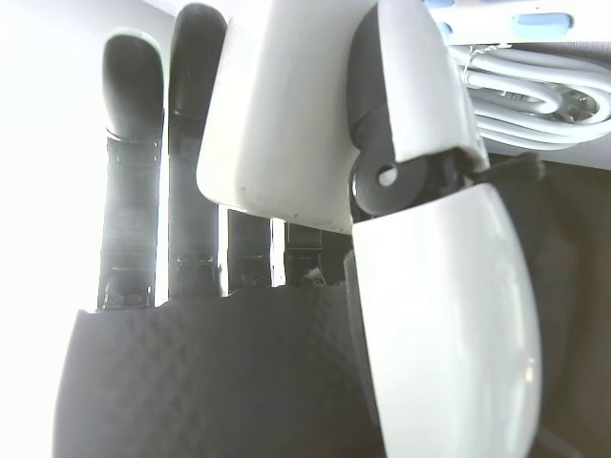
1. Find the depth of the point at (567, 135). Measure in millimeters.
190
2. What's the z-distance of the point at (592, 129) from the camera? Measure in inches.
7.1
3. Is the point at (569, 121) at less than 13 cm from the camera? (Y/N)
N
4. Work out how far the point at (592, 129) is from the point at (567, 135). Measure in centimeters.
1.3
